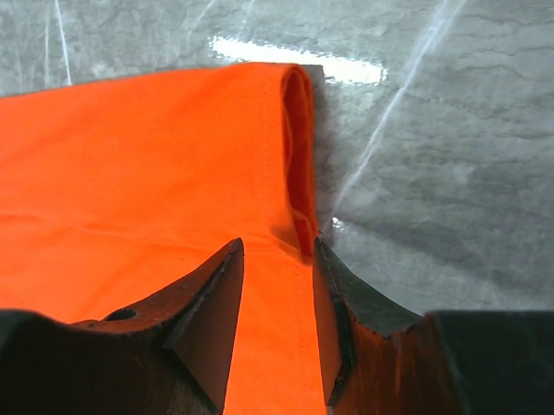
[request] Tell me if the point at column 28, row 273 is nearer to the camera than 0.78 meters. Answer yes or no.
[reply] Yes.
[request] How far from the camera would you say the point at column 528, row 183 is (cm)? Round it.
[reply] Around 13 centimeters.
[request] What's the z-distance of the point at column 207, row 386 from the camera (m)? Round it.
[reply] Around 0.09 meters.
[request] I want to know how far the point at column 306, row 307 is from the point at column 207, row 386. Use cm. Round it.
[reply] Around 10 centimeters.
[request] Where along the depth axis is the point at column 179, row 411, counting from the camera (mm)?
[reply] Around 76 millimeters.
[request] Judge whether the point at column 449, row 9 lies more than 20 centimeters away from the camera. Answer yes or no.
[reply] No.
